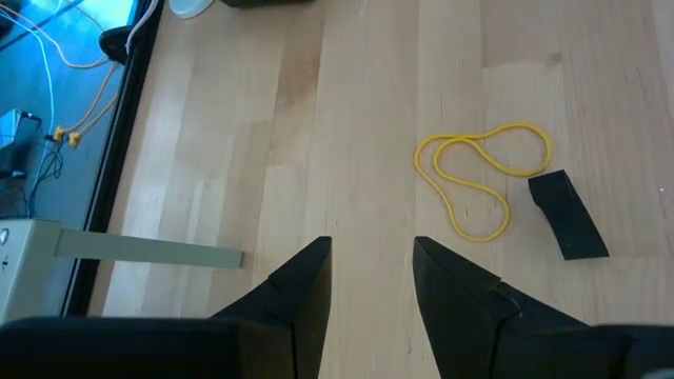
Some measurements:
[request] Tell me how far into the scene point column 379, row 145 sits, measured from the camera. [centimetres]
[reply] Roughly 26.6cm.
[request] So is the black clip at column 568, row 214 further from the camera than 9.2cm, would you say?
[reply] Yes.
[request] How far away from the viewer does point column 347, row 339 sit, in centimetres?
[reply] Close to 23.8cm.
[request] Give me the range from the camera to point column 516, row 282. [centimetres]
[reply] Depth: 19.9cm.
